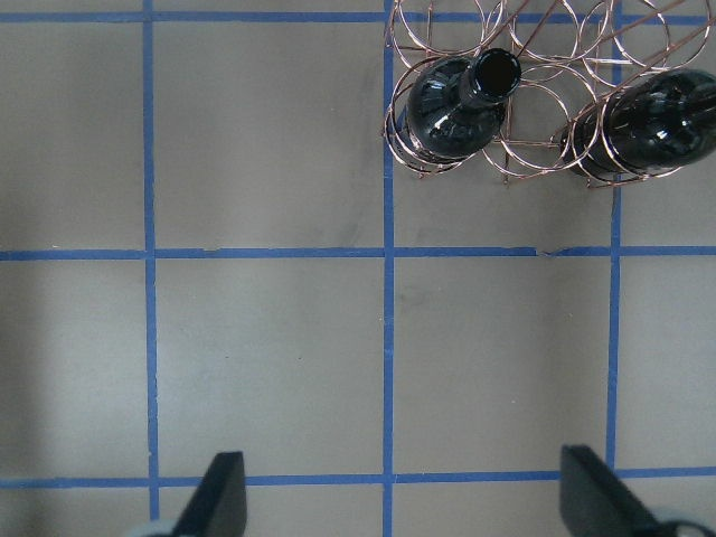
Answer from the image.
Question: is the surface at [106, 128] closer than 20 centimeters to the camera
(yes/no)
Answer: no

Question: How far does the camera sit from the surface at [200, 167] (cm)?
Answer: around 52.5 centimeters

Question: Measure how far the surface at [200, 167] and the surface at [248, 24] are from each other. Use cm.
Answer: around 15.2 centimeters

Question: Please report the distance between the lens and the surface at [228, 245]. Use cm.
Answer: around 52.9 centimeters

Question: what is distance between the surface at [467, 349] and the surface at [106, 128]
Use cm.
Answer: around 43.2 centimeters

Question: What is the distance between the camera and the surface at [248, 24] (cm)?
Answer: around 51.9 centimeters

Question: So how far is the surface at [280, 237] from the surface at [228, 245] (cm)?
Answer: around 5.3 centimeters

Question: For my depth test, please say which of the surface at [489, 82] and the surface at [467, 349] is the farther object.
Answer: the surface at [467, 349]

